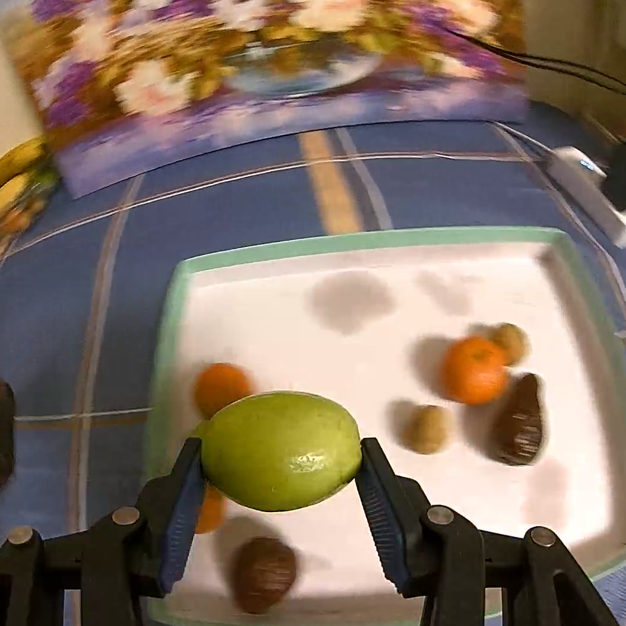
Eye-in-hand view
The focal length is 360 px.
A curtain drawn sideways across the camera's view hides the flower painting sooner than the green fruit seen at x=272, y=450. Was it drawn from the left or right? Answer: left
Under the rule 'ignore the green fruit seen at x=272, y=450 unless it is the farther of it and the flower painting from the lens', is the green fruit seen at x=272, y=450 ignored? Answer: yes
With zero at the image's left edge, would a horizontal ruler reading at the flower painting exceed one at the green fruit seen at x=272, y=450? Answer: no
